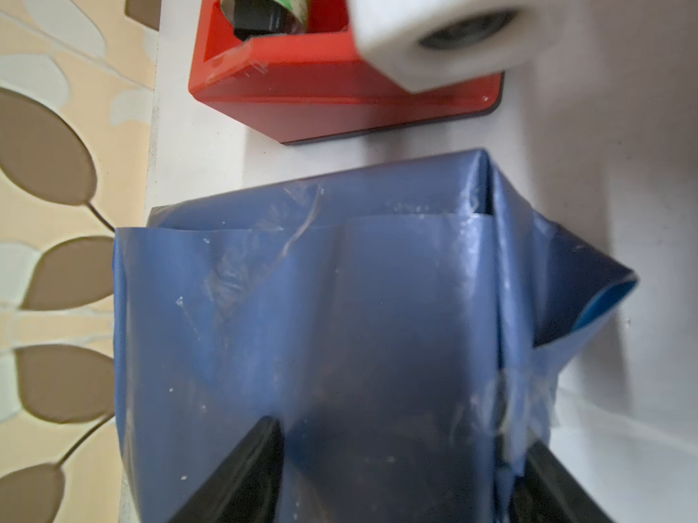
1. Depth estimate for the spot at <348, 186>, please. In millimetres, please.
95 mm.
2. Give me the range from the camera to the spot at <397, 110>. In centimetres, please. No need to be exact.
15 cm.
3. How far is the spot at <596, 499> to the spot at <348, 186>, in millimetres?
129 mm.
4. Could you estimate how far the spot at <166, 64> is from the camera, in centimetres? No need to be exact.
40 cm.
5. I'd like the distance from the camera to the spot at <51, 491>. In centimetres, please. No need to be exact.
35 cm.
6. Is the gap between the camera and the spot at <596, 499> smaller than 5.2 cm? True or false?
False.
